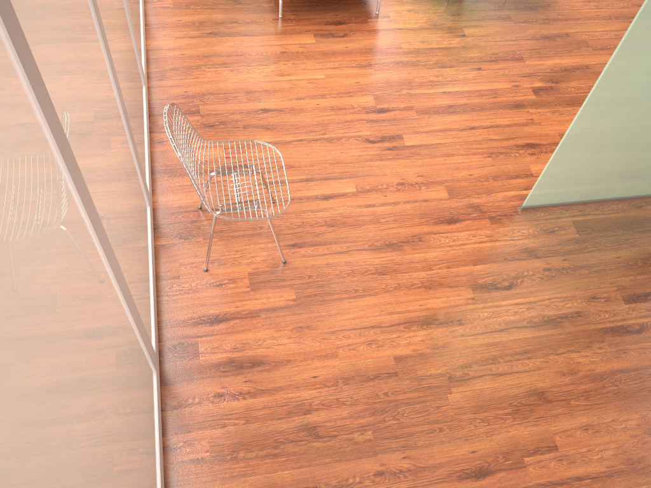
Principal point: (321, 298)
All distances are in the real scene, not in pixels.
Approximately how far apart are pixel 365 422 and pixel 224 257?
1.22 meters

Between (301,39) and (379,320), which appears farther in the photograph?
(301,39)

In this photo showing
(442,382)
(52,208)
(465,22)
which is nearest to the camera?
(52,208)

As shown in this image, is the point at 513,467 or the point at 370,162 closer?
the point at 513,467

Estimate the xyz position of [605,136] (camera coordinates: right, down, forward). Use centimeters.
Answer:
(157, -89, 309)

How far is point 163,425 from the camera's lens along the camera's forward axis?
2.68 metres

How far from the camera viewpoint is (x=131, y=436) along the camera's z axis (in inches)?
77.6

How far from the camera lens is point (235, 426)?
271 cm

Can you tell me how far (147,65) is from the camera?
3961 mm

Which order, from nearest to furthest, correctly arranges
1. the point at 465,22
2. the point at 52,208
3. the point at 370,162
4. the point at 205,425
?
1. the point at 52,208
2. the point at 205,425
3. the point at 370,162
4. the point at 465,22

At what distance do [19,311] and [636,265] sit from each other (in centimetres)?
343

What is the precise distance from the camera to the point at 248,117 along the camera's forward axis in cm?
378

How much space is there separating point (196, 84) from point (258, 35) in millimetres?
709

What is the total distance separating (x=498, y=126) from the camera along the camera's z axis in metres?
3.94

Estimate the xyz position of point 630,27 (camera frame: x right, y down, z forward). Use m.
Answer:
(1.37, -1.20, 2.49)

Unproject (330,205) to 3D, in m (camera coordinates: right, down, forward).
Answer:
(0.06, -0.57, 3.45)

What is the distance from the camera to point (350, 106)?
392cm

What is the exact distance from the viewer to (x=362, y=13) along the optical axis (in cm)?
448

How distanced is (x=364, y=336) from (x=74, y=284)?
1794 mm

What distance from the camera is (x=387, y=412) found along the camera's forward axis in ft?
9.22

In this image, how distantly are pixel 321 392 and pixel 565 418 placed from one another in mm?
1256

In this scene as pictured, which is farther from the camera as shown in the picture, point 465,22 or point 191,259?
point 465,22

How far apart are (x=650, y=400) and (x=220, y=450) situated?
7.34ft
